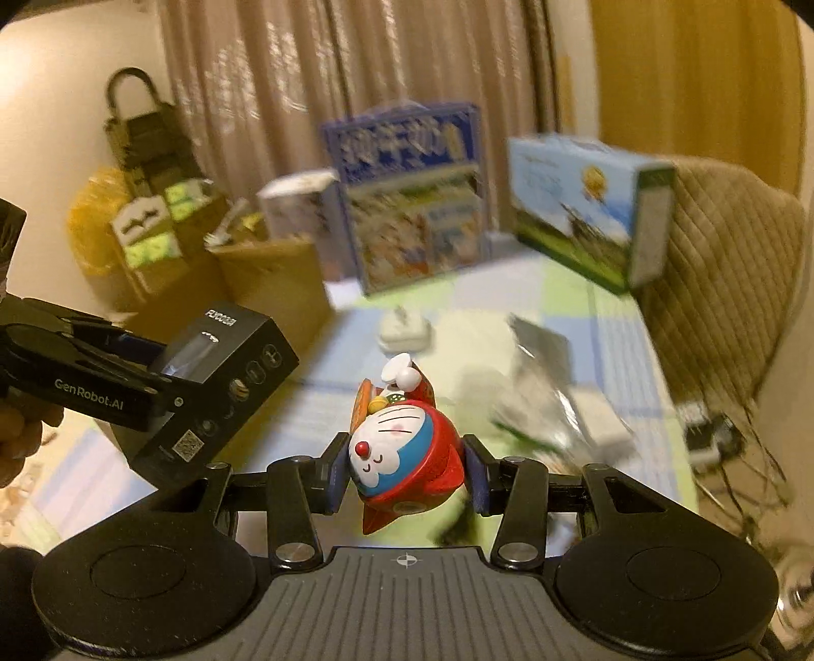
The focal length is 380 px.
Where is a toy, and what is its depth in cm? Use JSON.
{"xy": [405, 450], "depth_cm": 11.5}
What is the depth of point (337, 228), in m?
0.608
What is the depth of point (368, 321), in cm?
56.1
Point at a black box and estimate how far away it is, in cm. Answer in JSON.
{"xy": [235, 352], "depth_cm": 20.8}
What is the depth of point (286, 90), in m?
1.374
